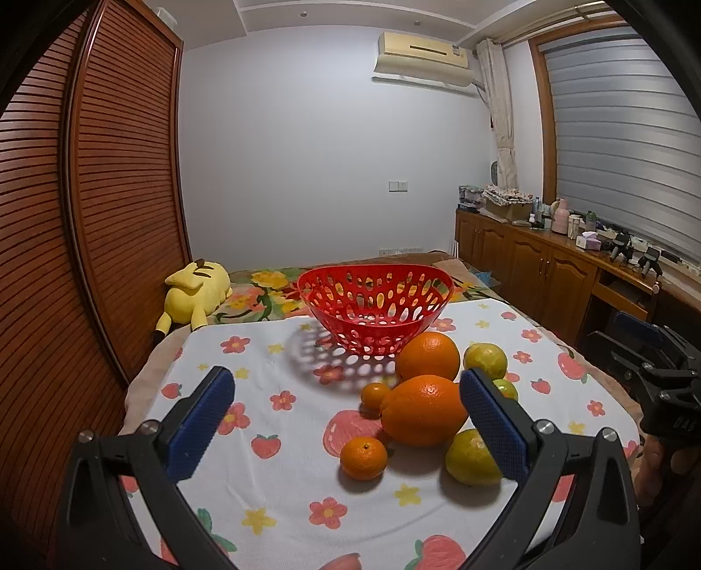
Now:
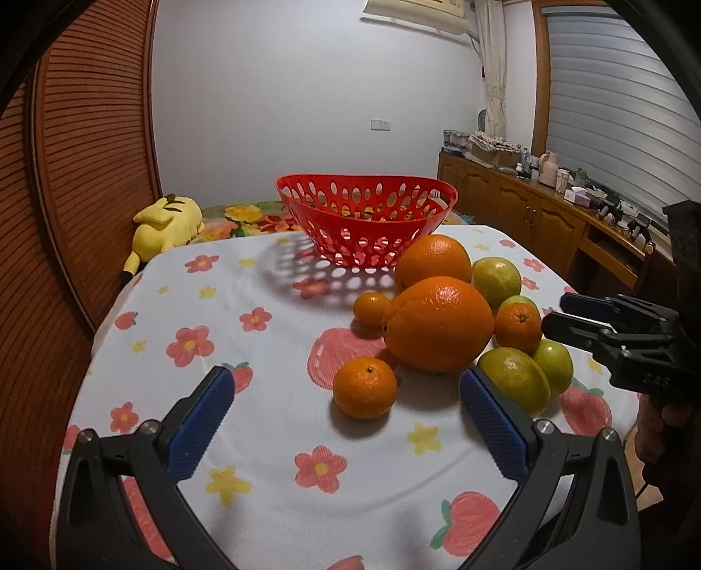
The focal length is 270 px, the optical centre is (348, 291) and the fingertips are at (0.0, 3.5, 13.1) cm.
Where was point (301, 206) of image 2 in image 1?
[319, 310]
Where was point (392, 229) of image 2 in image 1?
[394, 330]
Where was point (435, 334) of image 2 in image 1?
[415, 422]
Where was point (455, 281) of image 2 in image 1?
[438, 379]
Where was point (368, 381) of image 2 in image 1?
[364, 455]
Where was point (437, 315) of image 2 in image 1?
[417, 409]
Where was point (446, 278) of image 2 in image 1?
[431, 376]
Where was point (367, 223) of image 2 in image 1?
[373, 326]
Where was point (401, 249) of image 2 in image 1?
[403, 342]
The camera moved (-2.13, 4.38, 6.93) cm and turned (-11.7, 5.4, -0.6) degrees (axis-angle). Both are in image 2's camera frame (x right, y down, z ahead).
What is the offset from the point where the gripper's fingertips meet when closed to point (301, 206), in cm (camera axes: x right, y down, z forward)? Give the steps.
Same point in image 1: (319, 310)
Lens distortion: too large to triangulate
Depth: about 27.3 cm
Right of the camera: about -5.0 cm
Down from the camera: about -9.0 cm
Offset = (right, down, depth) - fingertips = (-5.0, -9.0, 27.3) - (0.0, 3.5, 13.1) = (-5.0, -12.5, 14.2) cm
Between the fingers? no
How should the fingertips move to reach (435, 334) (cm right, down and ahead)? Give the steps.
Same point in image 1: (415, 422)
Lens distortion: too large to triangulate
Depth: about 17.9 cm
Right of the camera: about 6.0 cm
Down from the camera: about 3.0 cm
Offset = (right, down, depth) - fingertips = (6.0, 3.0, 17.9) - (0.0, 3.5, 13.1) = (6.0, -0.5, 4.8) cm
Between the fingers? no
